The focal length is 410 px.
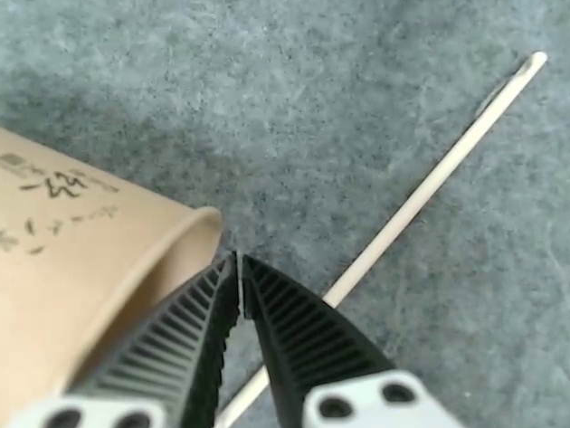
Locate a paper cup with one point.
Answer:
(76, 270)

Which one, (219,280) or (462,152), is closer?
(219,280)

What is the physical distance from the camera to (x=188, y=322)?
92mm

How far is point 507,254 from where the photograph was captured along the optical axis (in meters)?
0.16

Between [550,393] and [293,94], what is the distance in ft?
0.52

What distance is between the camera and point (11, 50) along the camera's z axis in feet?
0.47

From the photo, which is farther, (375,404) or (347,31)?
(347,31)

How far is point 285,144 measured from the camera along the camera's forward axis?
5.95 inches

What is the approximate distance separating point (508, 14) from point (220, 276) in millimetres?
147

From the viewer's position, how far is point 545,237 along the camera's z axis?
0.16m

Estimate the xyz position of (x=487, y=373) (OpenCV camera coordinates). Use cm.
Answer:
(8.2, 6.4, 16.5)

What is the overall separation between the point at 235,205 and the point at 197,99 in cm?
4.1

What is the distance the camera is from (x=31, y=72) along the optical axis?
0.468 ft

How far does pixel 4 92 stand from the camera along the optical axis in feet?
0.47

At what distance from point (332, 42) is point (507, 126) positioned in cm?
7.6

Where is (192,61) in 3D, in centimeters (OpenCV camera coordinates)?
(-3.3, -5.4, 14.7)

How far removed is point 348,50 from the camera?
15.2 centimetres

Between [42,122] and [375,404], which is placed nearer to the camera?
[375,404]
